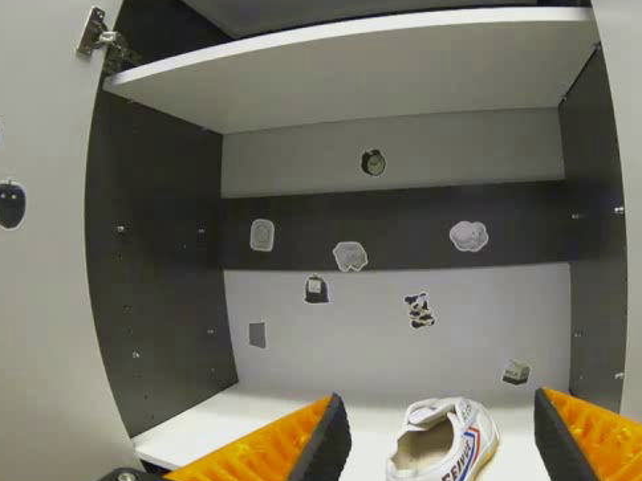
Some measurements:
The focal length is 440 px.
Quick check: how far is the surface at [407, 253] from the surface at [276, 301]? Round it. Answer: 21 cm
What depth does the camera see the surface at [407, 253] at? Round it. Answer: 56 cm
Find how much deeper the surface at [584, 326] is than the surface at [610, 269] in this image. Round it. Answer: 11 cm
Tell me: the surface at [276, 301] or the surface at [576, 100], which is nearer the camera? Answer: the surface at [576, 100]
